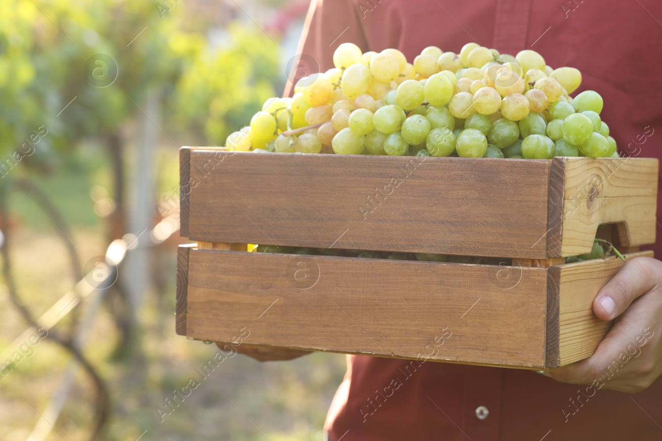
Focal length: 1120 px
Report the depth value at the shirt pocket.
A) 80.0 inches
B) 11.4 inches
C) 21.8 inches
D) 41.8 inches
D
Say how far the pile of grapes at 433,108 is from the shirt pocket at 643,14.
A) 9.3 inches
B) 17.7 inches
A
Find which of the spot at pixel 351,26 and the pile of grapes lies farther from the camera.
A) the pile of grapes
B) the spot at pixel 351,26
B
